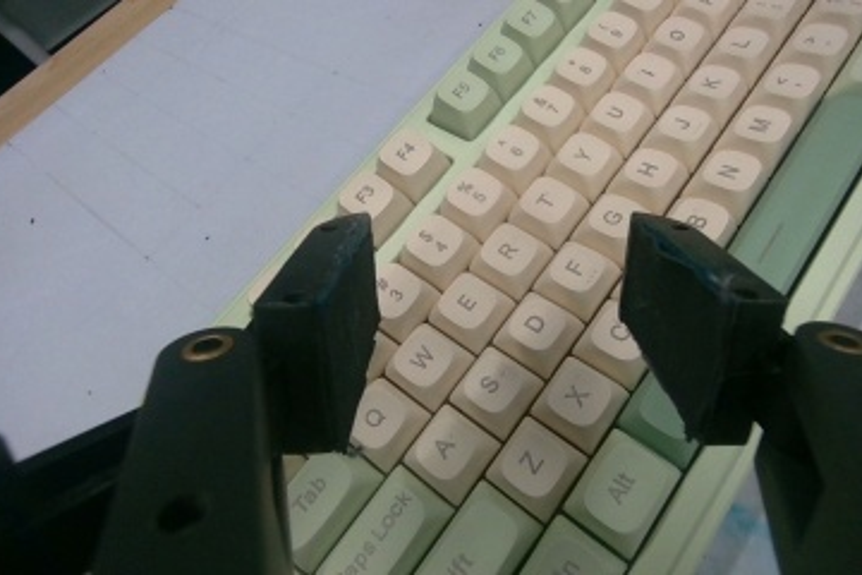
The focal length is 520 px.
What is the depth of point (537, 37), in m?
0.174
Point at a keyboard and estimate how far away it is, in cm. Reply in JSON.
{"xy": [736, 116], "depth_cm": 15.4}
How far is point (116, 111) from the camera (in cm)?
27.5
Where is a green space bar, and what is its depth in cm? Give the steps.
Pixel: (774, 243)
Opposite edges: (781, 166), (840, 202)
Apparent size = sqrt((840 - 781)**2 + (202 - 166)**2) = 69 px
Physical size ~ 1.7 cm
Depth = focal length * physical size / apparent size = 520 * 1.7 / 69 = 12.8 cm
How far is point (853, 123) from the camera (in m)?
0.142
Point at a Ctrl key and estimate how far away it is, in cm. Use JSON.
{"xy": [386, 540], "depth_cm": 11.6}
